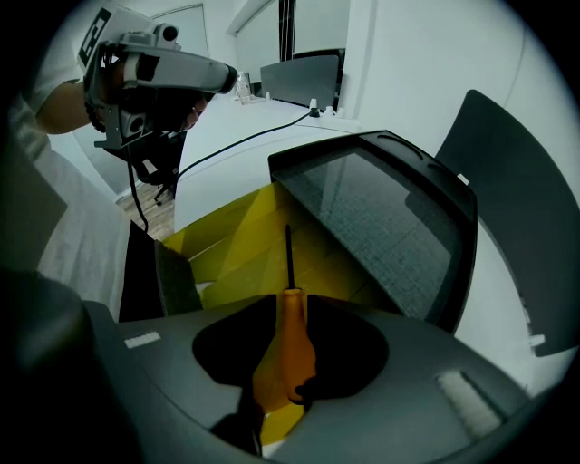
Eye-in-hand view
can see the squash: no
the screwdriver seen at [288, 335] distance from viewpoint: 9.8 centimeters
